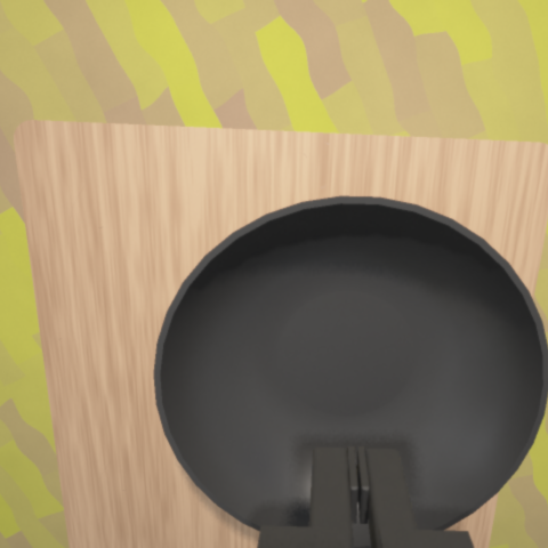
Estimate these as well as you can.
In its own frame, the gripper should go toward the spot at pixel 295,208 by 2.2 centimetres to the left and 6.9 centimetres up.
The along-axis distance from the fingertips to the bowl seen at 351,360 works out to 10.2 centimetres.
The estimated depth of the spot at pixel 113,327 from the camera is 23.7 centimetres.
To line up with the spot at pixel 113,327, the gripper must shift left.
